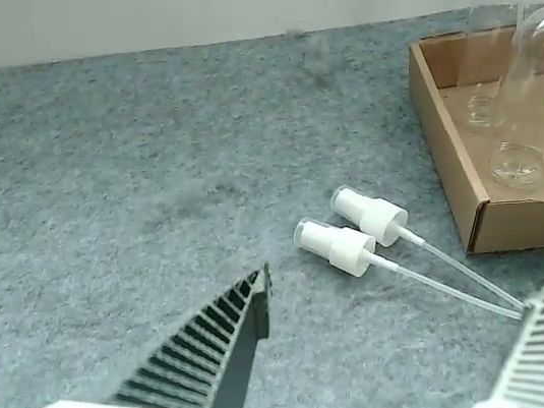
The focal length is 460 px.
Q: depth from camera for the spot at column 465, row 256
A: 24 centimetres
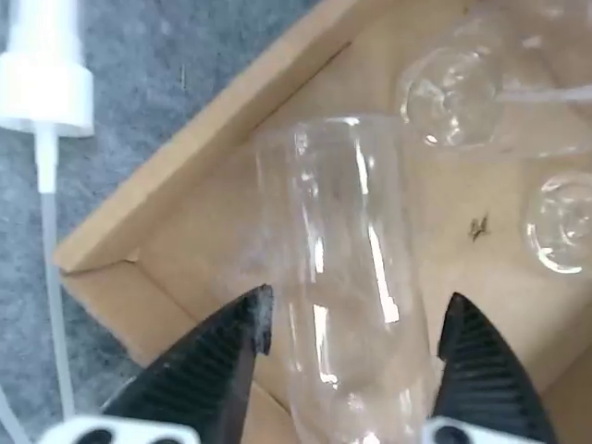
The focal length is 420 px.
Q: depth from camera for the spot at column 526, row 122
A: 15 centimetres
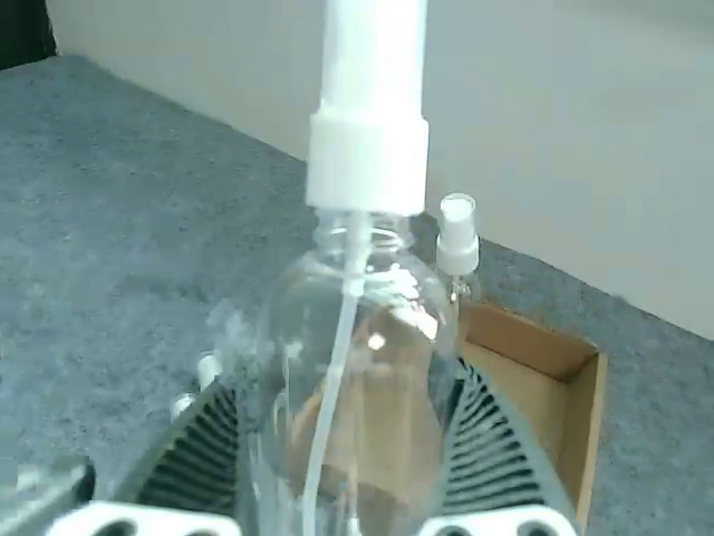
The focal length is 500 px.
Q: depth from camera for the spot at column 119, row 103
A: 55 centimetres
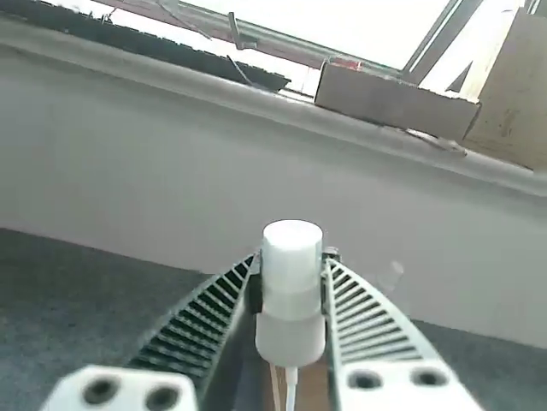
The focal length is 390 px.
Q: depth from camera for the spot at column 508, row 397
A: 47 centimetres
